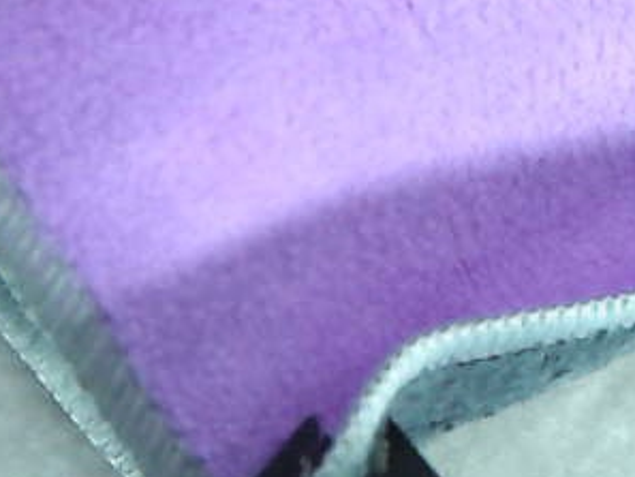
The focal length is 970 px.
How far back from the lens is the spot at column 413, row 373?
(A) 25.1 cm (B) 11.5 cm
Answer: B
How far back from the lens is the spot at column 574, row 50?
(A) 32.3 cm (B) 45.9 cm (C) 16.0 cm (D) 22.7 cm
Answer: C
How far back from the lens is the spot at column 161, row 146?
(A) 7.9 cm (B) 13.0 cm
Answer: B
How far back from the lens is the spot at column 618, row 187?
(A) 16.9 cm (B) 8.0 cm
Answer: A
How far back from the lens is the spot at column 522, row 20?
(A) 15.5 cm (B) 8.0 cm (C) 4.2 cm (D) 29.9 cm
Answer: A
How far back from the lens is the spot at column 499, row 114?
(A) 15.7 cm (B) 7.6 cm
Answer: A
